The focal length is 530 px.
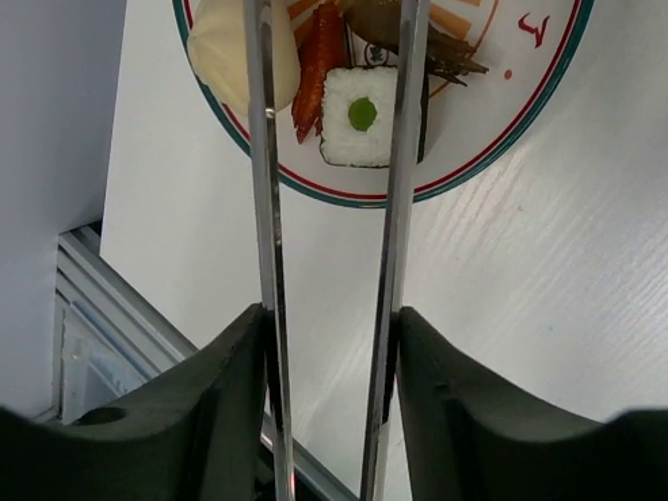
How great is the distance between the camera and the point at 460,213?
0.796ft

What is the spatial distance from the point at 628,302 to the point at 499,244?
0.057 m

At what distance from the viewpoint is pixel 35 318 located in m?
0.527

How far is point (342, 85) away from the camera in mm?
221

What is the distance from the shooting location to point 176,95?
0.326 metres

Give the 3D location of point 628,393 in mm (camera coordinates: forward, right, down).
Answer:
(225, 128, 62)

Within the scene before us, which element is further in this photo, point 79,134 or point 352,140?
point 79,134

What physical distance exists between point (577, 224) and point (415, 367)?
140mm

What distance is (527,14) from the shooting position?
0.188 m

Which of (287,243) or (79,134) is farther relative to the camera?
(79,134)

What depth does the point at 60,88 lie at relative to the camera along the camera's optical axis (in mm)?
385

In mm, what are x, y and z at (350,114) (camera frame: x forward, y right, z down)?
(221, 7, -57)

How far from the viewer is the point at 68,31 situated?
14.21 inches

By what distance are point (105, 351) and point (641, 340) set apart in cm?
45.1

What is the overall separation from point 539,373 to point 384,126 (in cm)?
13.6

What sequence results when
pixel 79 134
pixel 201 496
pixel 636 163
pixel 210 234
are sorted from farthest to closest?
pixel 79 134, pixel 210 234, pixel 636 163, pixel 201 496

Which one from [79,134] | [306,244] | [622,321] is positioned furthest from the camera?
[79,134]

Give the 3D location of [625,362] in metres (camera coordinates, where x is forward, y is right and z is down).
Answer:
(0.221, 0.124, 0.048)

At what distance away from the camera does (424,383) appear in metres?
0.096

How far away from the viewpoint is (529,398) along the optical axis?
0.084 metres

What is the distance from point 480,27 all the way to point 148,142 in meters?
0.239

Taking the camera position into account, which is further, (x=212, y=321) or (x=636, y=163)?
(x=212, y=321)

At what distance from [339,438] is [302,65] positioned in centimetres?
23.4
